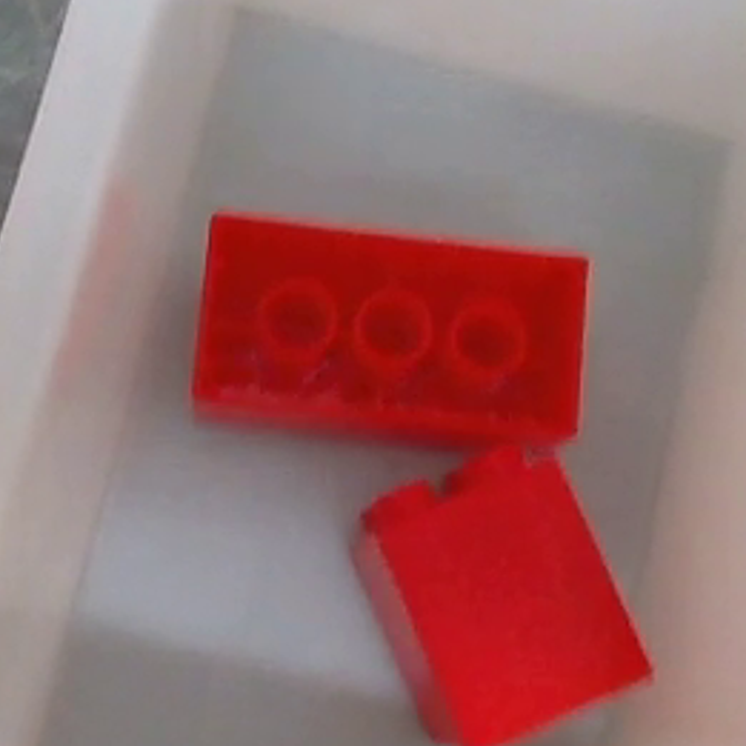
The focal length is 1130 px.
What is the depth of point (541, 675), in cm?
17.3
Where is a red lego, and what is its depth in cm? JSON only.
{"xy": [373, 332], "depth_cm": 18.9}
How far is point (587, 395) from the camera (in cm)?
21.0
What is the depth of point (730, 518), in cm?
17.2
